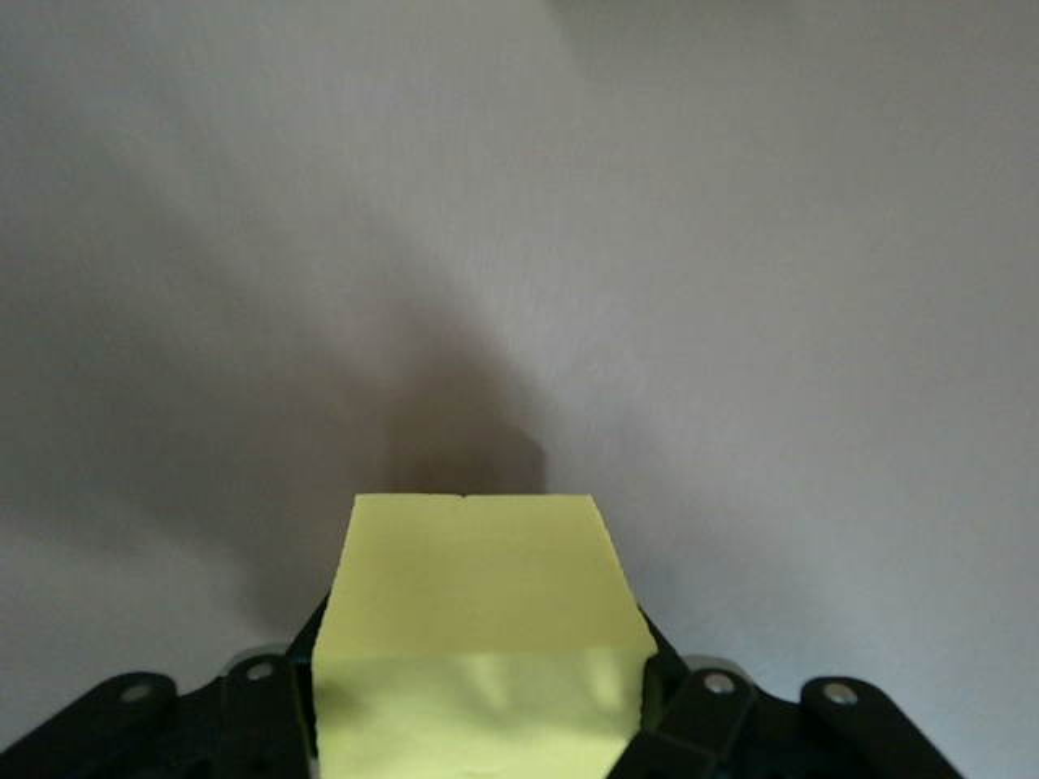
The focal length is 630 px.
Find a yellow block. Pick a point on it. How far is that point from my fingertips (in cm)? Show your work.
Where the fingertips would meet: at (485, 634), depth ≈ 16.4 cm
Yellow block: at (484, 645), depth ≈ 11.4 cm
Ahead = object depth − fingertip depth = 11.4 − 16.4 = -5.0 cm
Right of the fingertips ≈ 0.3 cm
Down from the fingertips ≈ -1.7 cm
Straight-line distance = √(ahead² + right² + down²) = √((-5.0)² + 0.3² + (-1.7)²) = 5.3 cm
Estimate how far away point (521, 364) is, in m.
0.172
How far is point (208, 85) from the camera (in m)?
0.134
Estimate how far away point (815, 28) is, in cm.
16.5
